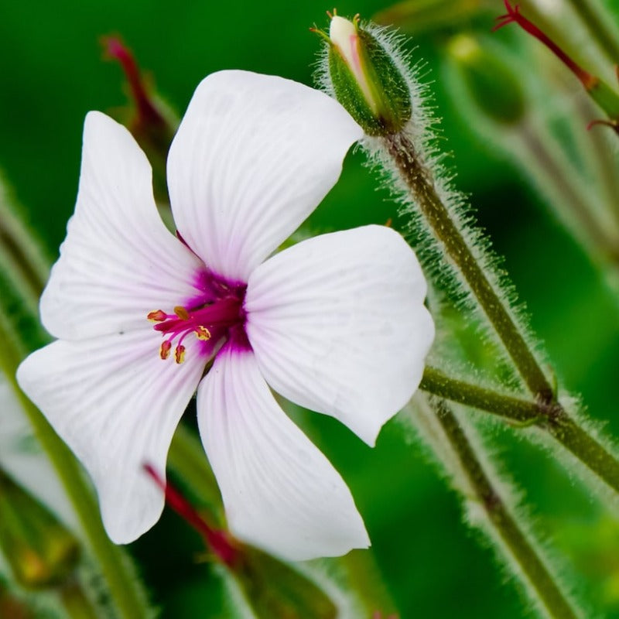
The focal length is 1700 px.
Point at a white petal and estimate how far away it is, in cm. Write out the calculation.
Pixel: (114, 245)
Edges: (109, 332), (120, 124)
Apparent size = √((120 − 109)² + (332 − 124)²) = 208 px
Actual size ≈ 1.6 cm
Distance = focal length × actual size / apparent size = 1700 × 1.6 / 208 = 13.1 cm
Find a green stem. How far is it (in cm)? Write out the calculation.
Pixel: (466, 263)
Edges: (390, 135), (550, 400)
Apparent size = √((550 − 390)² + (400 − 135)²) = 310 px
Actual size ≈ 2.2 cm
Distance = focal length × actual size / apparent size = 1700 × 2.2 / 310 = 12.1 cm
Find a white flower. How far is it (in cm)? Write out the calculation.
Pixel: (227, 315)
Edges: (223, 71), (238, 535)
Apparent size = √((238 − 223)² + (535 − 71)²) = 464 px
Actual size ≈ 3.4 cm
Distance = focal length × actual size / apparent size = 1700 × 3.4 / 464 = 12.5 cm
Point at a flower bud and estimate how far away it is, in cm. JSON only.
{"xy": [367, 78], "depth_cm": 12.1}
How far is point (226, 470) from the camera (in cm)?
12.2
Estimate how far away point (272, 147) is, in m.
0.120
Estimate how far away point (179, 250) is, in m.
0.129
